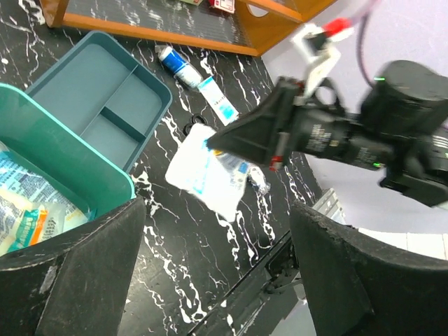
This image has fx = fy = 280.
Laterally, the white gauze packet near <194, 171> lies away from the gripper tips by 27 millimeters to the left.
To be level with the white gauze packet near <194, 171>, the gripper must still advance 125 millimeters.
